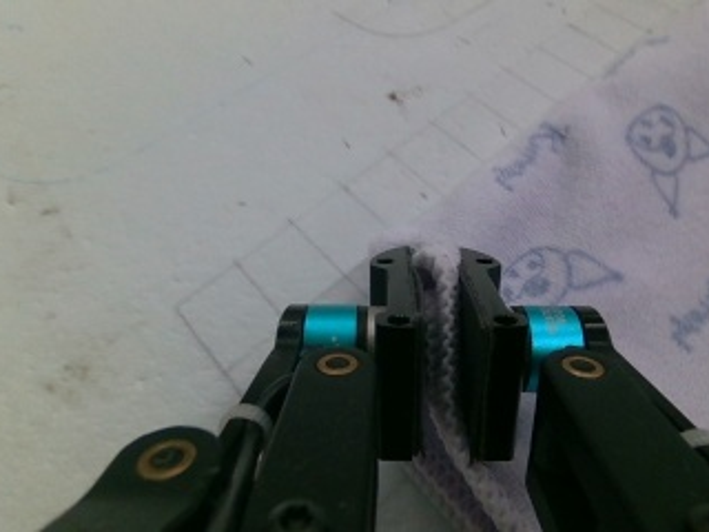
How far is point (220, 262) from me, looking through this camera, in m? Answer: Approximately 0.137 meters.
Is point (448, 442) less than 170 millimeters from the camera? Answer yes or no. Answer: Yes.
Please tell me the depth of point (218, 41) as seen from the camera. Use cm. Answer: Close to 18.7 centimeters.
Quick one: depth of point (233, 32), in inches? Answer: Maybe 7.4 inches.
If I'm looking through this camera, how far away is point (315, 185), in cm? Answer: It's about 14.9 centimeters away.
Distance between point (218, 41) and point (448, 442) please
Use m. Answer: Somewhere around 0.169 meters.
